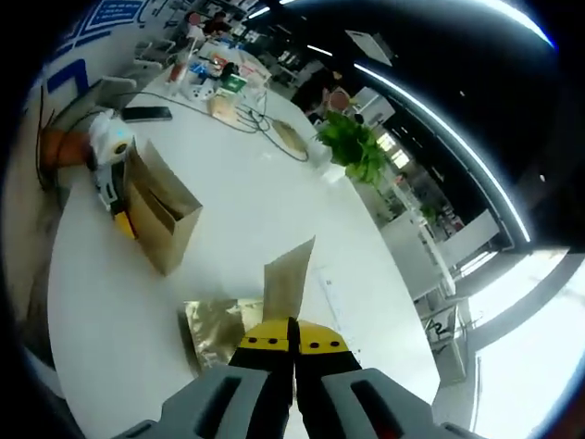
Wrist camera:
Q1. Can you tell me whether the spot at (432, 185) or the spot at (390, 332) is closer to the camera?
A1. The spot at (390, 332) is closer.

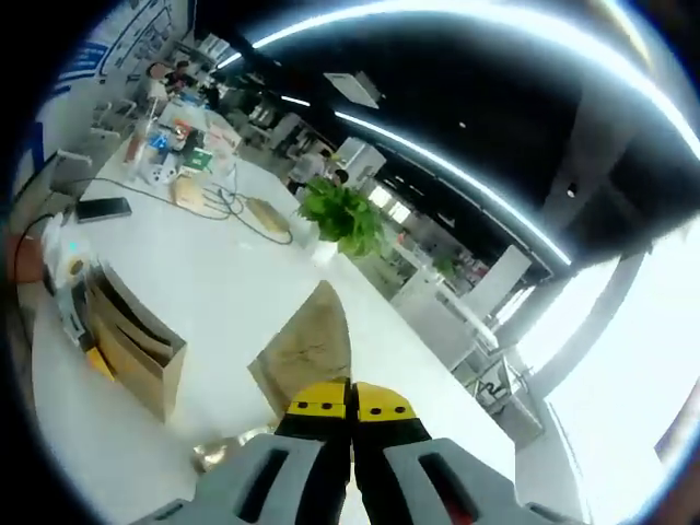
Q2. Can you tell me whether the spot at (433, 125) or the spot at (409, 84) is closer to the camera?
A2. The spot at (409, 84) is closer.

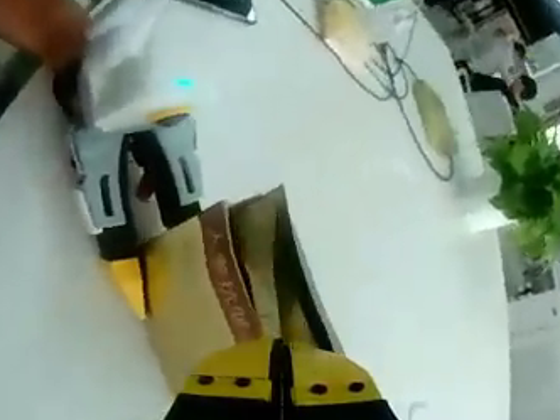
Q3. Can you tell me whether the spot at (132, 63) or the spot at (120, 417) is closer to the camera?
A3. The spot at (132, 63) is closer.

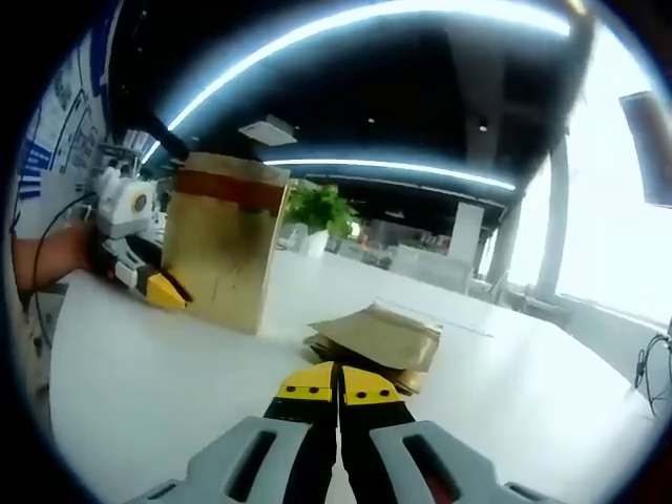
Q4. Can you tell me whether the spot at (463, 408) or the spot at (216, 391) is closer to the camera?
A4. The spot at (216, 391) is closer.

